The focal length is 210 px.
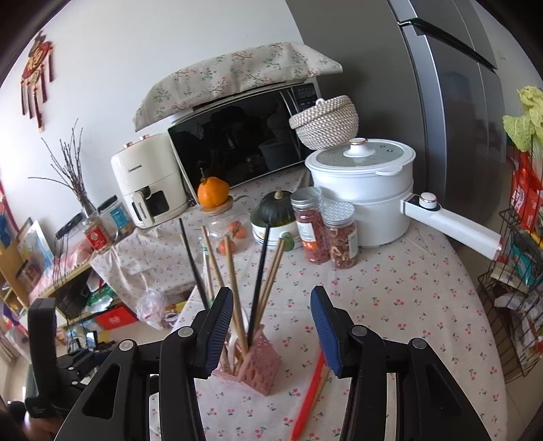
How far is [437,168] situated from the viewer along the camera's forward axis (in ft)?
1.337

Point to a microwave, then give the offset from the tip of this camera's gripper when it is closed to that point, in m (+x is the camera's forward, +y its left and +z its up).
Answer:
(238, 146), offset (0.418, 0.101, 0.299)

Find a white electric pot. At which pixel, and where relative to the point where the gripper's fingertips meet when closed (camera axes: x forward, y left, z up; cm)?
[367, 190], offset (19.3, -15.7, 11.8)

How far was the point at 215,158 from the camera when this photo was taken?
54.4cm

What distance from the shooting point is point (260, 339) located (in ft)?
0.753

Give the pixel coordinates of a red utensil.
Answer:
(311, 394)

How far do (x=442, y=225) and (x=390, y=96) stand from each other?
432 millimetres

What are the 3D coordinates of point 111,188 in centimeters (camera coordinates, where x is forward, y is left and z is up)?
(72.5, 73.7, 22.9)

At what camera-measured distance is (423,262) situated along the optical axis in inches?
12.91

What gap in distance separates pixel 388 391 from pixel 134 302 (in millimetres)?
917

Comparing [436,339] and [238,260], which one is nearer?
[436,339]

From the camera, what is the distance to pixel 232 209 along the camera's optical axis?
509mm

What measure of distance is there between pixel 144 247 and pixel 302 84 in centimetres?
73.2

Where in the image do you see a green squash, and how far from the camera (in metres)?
[275,214], 0.463 metres

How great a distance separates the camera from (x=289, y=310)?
353 millimetres

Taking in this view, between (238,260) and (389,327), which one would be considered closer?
(389,327)

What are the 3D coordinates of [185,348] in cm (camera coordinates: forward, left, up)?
(6.7, 3.4, -4.2)

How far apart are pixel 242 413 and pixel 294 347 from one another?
13.2cm

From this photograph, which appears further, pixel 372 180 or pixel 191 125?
pixel 191 125

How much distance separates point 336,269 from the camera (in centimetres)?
39.5

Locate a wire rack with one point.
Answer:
(516,292)

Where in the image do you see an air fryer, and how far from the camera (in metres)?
(149, 183), 0.564 metres

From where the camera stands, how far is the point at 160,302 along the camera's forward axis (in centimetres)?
63.7
